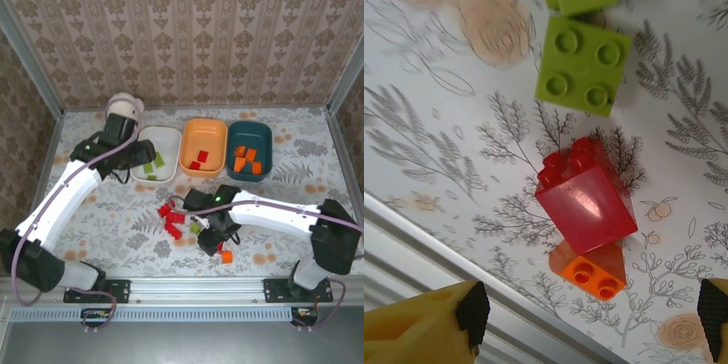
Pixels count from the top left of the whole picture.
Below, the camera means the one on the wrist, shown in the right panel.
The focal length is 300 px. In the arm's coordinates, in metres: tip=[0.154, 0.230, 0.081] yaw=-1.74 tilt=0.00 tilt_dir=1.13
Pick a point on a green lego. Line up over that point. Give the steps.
Green lego: pixel (581, 68)
Going straight down, the gripper lands at: (592, 223)
Error right in the picture ≈ -0.003 m
Error up in the picture ≈ 0.063 m
Picture right, in the arm's axes = (cos(yaw), sin(yaw)) = (cos(-1.74), sin(-1.74)) = (-0.168, -0.986)
Picture up, in the arm's axes = (-sin(yaw), cos(yaw)) = (0.986, -0.168)
Move = error right * picture right + error up * picture up = -0.003 * (-0.168, -0.986) + 0.063 * (0.986, -0.168) = (0.063, -0.008) m
New position = tip + move = (0.154, 0.230) + (0.063, -0.008) = (0.217, 0.222) m
Distance to move = sqrt(0.063^2 + (-0.008)^2) = 0.064 m
Already lined up (within 0.02 m)? 0.064 >= 0.02, so no
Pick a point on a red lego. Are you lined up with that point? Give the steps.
Red lego: pixel (586, 200)
Going straight down, the gripper lands at: (592, 223)
Error right in the picture ≈ -0.002 m
Error up in the picture ≈ 0.012 m
Picture right, in the arm's axes = (cos(yaw), sin(yaw)) = (cos(-1.74), sin(-1.74)) = (-0.168, -0.986)
Picture up, in the arm's axes = (-sin(yaw), cos(yaw)) = (0.986, -0.168)
Move = error right * picture right + error up * picture up = -0.002 * (-0.168, -0.986) + 0.012 * (0.986, -0.168) = (0.012, 0.000) m
New position = tip + move = (0.154, 0.230) + (0.012, 0.000) = (0.166, 0.230) m
Distance to move = sqrt(0.012^2 + 0.000^2) = 0.012 m
Lined up (within 0.02 m)? 0.012 < 0.02, so yes
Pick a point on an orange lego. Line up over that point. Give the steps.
Orange lego: pixel (592, 275)
Going straight down, the gripper lands at: (592, 223)
Error right in the picture ≈ 0.000 m
Error up in the picture ≈ -0.034 m
Picture right, in the arm's axes = (cos(yaw), sin(yaw)) = (cos(-1.74), sin(-1.74)) = (-0.168, -0.986)
Picture up, in the arm's axes = (-sin(yaw), cos(yaw)) = (0.986, -0.168)
Move = error right * picture right + error up * picture up = 0.000 * (-0.168, -0.986) + (-0.034) * (0.986, -0.168) = (-0.034, 0.006) m
New position = tip + move = (0.154, 0.230) + (-0.034, 0.006) = (0.120, 0.236) m
Distance to move = sqrt((-0.034)^2 + 0.006^2) = 0.035 m
Already lined up (within 0.02 m)? 0.035 >= 0.02, so no
